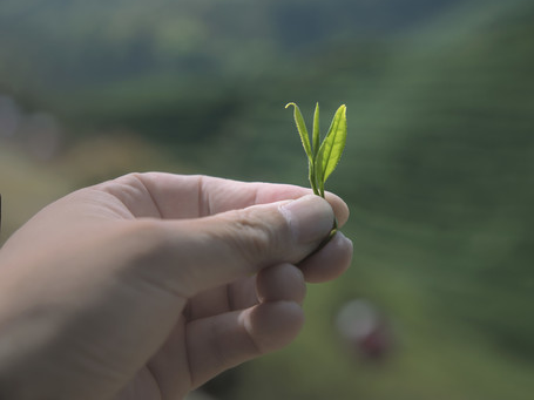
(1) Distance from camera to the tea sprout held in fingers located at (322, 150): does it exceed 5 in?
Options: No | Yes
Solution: Yes
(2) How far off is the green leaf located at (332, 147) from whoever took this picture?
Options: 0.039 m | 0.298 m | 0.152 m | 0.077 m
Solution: 0.298 m
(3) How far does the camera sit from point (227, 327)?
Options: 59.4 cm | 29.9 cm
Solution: 29.9 cm
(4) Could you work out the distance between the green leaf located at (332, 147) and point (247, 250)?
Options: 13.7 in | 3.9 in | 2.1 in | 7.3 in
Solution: 2.1 in
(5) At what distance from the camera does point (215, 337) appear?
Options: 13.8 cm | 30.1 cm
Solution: 30.1 cm
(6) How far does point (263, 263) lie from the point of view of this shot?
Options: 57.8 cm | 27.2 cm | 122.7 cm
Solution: 27.2 cm
